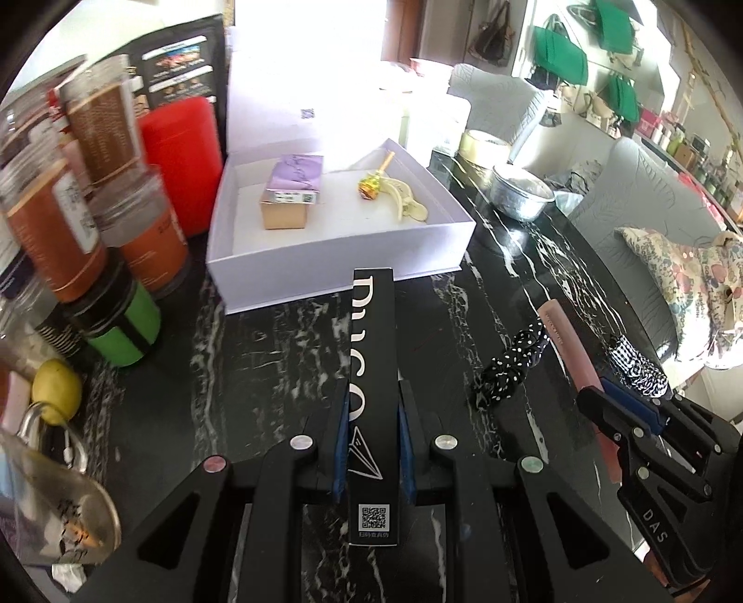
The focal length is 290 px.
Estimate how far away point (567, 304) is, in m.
0.263
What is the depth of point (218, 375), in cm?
18.8
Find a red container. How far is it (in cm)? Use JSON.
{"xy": [179, 132], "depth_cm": 18.1}
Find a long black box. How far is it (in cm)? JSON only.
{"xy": [372, 476], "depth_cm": 8.9}
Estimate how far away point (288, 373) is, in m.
0.196
